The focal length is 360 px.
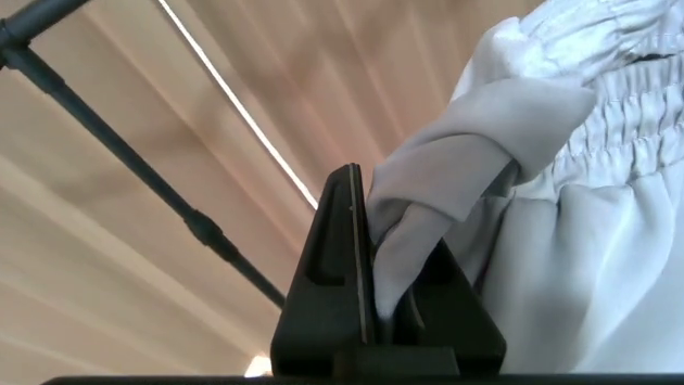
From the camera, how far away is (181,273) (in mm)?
876

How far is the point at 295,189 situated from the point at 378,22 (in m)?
0.387

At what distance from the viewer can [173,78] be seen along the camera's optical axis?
617mm

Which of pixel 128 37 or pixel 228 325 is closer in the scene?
pixel 128 37

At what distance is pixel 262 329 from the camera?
109.8 cm

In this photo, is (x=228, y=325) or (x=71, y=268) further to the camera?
(x=228, y=325)

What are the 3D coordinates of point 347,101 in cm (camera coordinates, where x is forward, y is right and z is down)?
(73.2, 1.3, -18.9)

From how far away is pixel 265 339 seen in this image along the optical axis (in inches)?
44.59

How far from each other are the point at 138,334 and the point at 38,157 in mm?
560

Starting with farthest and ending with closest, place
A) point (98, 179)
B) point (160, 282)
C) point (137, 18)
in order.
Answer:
point (160, 282), point (98, 179), point (137, 18)

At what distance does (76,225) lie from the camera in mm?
714

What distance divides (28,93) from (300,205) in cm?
52.8

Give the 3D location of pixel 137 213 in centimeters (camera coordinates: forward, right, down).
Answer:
(75.2, -43.8, 4.4)

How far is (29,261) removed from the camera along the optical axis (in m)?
0.757

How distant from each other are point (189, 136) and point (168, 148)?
0.051m

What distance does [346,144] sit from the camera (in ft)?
2.582

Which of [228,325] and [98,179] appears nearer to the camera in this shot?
[98,179]

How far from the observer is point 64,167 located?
65.8 centimetres

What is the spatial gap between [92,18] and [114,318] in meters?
0.725

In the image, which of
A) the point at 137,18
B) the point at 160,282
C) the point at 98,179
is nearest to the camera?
the point at 137,18

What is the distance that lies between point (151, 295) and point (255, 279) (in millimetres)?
472

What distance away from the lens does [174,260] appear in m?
0.849

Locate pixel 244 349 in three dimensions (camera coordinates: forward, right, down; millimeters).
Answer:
(1130, -312, 507)
